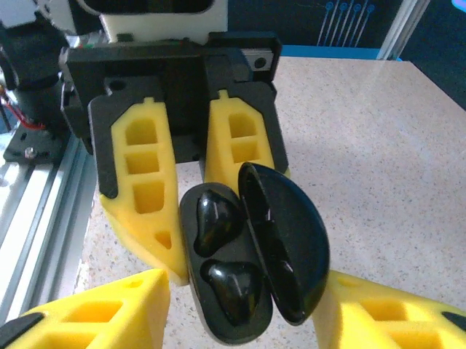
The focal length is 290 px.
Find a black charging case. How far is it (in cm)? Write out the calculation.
Pixel: (256, 245)
Edges: (189, 271), (324, 226)
Size in pixels = sqrt((324 - 189)^2 + (271 - 226)^2) = 142 px
True size: about 4.0 cm
Distance from the camera = focal length * true size / size in pixels = 290 * 4.0 / 142 = 8.2 cm
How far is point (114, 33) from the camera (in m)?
0.12
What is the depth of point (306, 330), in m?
0.28
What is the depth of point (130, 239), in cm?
9.1
